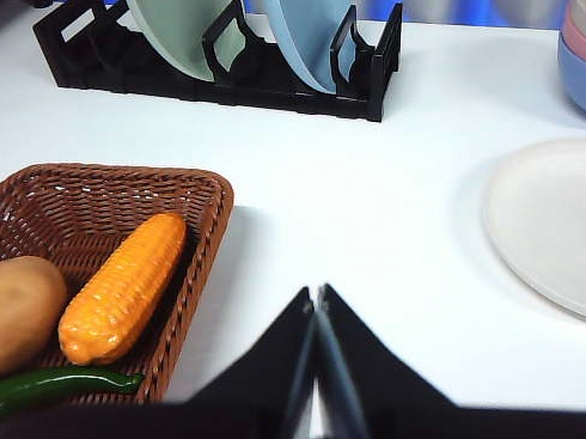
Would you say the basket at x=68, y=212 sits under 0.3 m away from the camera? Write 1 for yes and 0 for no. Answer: 0
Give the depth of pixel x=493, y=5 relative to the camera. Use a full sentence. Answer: The depth at pixel x=493, y=5 is 0.703 m.
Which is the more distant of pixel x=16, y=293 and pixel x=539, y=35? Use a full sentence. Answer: Of the pair pixel x=16, y=293 and pixel x=539, y=35, the one farther out is pixel x=539, y=35.
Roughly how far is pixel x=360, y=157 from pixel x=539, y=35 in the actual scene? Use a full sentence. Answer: Pixel x=360, y=157 and pixel x=539, y=35 sit about 0.336 m from each other.
